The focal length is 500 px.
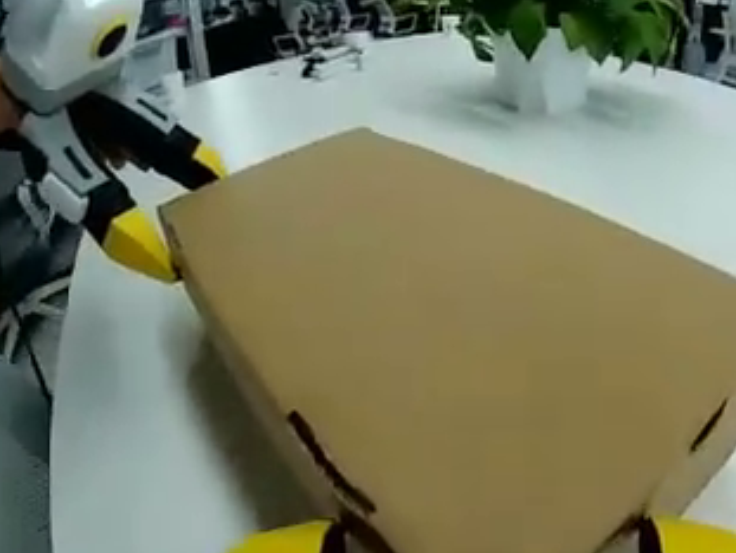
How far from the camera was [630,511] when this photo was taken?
0.291 feet

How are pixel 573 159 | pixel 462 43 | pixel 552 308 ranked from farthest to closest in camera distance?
pixel 462 43, pixel 573 159, pixel 552 308

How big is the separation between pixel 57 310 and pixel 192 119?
1.431 m

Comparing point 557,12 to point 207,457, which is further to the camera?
point 557,12

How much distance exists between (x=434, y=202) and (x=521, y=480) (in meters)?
0.154

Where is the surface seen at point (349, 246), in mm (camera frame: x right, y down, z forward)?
(-8, -12, 206)

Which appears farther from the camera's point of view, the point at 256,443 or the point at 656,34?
the point at 656,34

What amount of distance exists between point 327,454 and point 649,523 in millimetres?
80

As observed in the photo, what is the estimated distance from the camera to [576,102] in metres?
0.665

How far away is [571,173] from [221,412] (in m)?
0.391

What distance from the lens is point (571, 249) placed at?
180 millimetres

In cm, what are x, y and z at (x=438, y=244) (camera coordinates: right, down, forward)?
(2.8, -1.3, 19.8)

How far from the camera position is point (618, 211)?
0.387 meters

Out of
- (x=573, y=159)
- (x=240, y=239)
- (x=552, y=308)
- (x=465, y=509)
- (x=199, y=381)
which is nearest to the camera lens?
(x=465, y=509)

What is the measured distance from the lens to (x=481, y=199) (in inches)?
8.98

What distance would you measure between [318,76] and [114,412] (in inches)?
40.00

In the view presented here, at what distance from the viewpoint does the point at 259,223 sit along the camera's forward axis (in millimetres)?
238

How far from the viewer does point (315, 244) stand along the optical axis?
212 millimetres

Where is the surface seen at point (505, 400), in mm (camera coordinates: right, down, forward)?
(35, 33, 124)

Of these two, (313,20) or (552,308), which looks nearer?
(552,308)

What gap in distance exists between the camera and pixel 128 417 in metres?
0.276

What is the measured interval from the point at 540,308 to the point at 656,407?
5.3 centimetres

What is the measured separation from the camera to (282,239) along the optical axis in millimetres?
220
